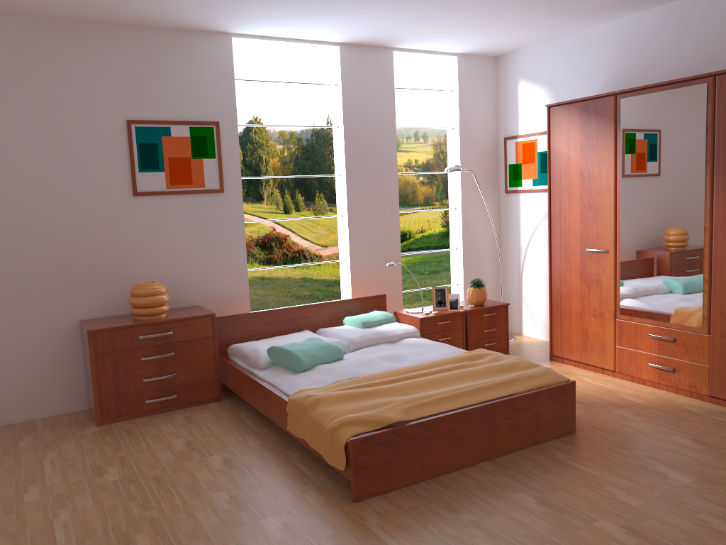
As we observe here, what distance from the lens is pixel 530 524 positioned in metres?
2.58

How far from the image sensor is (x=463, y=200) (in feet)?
19.0

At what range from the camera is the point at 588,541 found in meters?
2.44

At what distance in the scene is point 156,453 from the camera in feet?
11.5

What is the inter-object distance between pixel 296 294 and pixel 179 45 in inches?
136

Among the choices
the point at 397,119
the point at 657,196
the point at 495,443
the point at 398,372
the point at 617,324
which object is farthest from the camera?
the point at 397,119

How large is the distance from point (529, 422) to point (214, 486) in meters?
1.65

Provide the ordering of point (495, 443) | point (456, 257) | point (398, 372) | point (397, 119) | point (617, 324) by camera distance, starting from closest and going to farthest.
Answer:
point (495, 443) → point (398, 372) → point (617, 324) → point (456, 257) → point (397, 119)

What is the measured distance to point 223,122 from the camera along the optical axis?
4.63 metres

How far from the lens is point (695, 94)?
3769mm

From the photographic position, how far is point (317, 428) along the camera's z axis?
3.08 m

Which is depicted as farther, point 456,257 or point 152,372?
point 456,257

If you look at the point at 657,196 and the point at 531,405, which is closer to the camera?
the point at 531,405

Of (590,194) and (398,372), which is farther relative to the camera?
(590,194)

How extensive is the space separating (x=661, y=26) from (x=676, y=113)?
0.92 m

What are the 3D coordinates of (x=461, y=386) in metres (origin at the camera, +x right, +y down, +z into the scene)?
(0.53, 0.61, 3.38)

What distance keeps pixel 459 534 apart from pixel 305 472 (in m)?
0.93

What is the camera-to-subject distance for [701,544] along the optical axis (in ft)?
7.82

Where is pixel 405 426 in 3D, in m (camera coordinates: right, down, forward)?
(0.20, 0.72, 2.94)

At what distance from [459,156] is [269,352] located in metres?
2.77

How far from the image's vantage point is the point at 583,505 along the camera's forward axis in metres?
2.71

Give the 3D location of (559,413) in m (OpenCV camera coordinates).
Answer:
(1.07, 0.77, 3.44)

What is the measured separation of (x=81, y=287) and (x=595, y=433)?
3.37 metres
